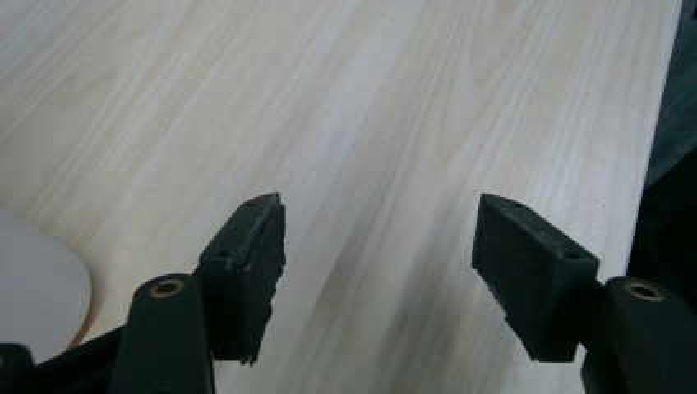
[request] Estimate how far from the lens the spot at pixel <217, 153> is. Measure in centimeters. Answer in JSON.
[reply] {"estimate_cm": 15.2}
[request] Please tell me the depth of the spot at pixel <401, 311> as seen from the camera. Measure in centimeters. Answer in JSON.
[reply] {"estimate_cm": 12.0}
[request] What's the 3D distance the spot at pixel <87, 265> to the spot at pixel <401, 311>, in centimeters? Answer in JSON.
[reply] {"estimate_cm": 12.4}
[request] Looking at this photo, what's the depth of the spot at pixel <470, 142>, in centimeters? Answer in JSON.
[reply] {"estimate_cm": 14.0}
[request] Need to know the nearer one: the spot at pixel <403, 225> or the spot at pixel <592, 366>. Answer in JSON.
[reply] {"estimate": "spot at pixel <592, 366>"}
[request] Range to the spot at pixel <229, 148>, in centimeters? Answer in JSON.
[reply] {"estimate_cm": 15.2}
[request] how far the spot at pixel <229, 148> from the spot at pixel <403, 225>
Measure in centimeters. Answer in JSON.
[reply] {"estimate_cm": 8.1}
